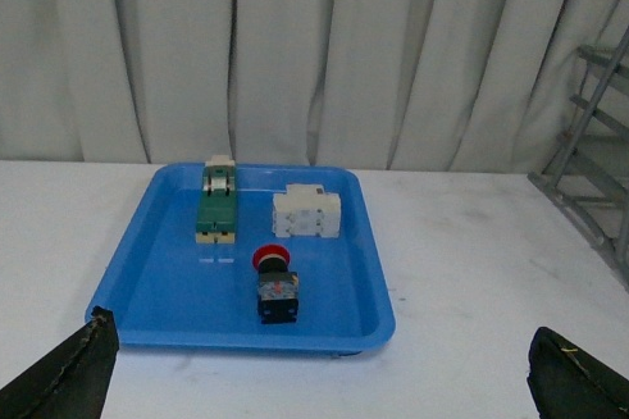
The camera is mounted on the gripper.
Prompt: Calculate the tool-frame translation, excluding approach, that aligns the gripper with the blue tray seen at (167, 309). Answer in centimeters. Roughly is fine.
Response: left 10 / down 25

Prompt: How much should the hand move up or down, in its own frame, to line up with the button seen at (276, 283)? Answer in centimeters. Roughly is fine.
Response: down 22

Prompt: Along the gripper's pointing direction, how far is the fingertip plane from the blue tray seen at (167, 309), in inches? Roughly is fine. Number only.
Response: 12

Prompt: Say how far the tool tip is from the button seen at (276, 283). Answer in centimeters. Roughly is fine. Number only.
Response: 37

